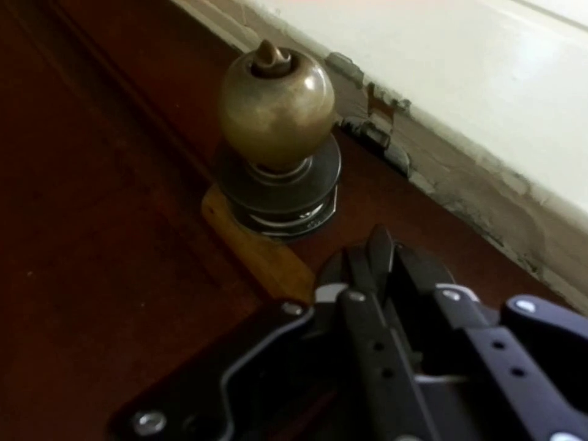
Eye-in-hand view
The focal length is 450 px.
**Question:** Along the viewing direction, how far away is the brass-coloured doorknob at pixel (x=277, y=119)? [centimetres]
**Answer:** 19.7 cm

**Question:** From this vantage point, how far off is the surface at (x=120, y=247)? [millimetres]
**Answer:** 277 mm

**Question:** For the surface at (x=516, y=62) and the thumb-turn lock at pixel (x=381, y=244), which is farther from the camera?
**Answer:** the surface at (x=516, y=62)

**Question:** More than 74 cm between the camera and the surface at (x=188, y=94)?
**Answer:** no

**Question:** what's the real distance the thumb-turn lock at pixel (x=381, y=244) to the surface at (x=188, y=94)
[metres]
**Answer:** 0.205 m

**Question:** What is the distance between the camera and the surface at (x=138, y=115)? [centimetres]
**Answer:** 33.3 cm

